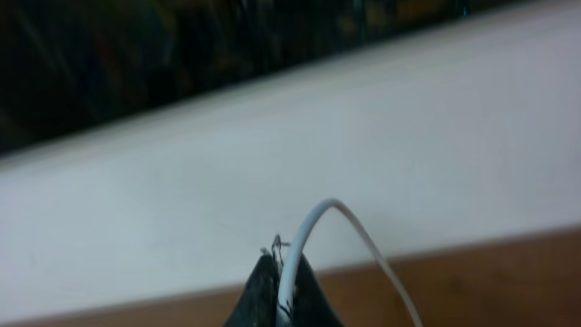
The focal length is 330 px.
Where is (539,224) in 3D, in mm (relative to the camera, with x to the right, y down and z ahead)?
(428, 105, 580)

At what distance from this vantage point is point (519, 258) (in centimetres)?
56.6

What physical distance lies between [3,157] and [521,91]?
0.853 metres

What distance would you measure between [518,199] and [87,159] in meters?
0.719

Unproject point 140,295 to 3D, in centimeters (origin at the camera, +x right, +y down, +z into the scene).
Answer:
(-32.2, 28.3, 68.6)

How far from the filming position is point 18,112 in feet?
1.762

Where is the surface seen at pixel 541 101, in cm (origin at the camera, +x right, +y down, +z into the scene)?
(35.1, -8.7, 47.3)

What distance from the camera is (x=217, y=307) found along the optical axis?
64.8 centimetres

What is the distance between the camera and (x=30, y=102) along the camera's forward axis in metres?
0.528

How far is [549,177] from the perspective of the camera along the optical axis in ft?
1.750

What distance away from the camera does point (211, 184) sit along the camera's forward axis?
546 millimetres

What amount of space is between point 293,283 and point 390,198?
505mm

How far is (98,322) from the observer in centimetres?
69.4

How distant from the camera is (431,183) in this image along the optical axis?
0.539m

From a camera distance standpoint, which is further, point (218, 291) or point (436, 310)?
point (218, 291)

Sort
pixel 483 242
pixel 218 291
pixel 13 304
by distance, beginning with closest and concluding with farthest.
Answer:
pixel 483 242 → pixel 218 291 → pixel 13 304

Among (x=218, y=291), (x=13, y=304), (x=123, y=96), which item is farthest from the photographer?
(x=13, y=304)

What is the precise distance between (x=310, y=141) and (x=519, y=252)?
41.3cm

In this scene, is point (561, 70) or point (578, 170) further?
point (578, 170)

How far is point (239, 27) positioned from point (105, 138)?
0.284 meters

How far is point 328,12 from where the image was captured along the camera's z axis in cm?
46.1

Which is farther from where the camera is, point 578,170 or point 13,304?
point 13,304

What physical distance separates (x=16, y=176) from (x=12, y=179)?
0.036 feet
